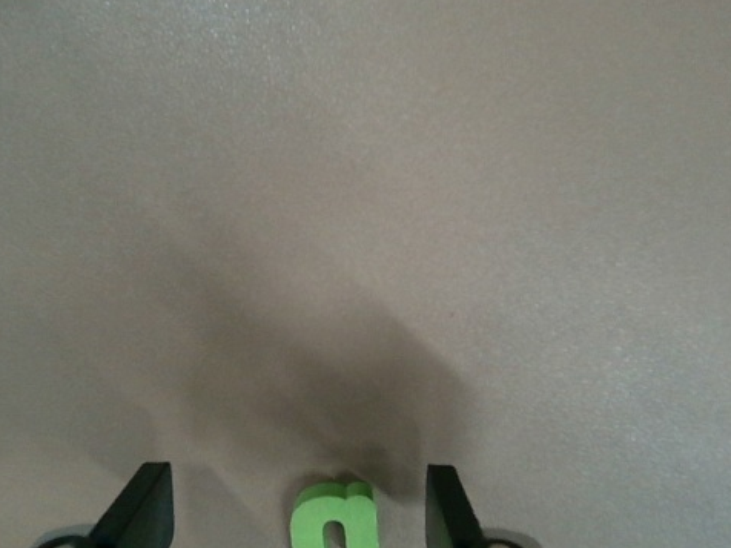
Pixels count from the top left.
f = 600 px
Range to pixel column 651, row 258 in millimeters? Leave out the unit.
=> 154
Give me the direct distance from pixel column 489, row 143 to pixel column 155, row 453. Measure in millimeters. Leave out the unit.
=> 121
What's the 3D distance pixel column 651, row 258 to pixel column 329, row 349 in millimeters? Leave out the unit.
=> 86
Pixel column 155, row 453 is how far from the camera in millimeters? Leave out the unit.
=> 161
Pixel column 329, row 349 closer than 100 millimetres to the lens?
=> nope
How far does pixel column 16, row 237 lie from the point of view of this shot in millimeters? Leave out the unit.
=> 153
